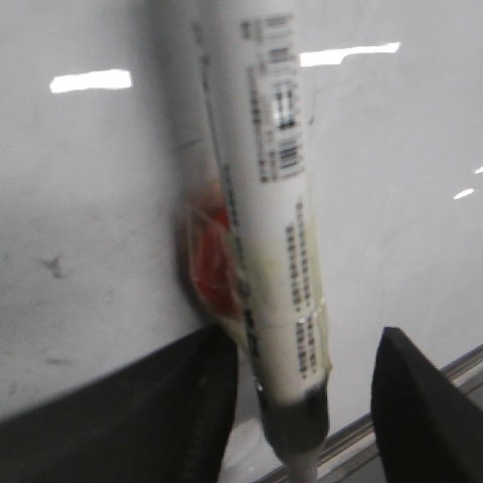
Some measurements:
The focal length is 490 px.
Operator: The marker @ (251, 54) within 0.03 metres of the fingers' ends? (yes/no)
Robot: No
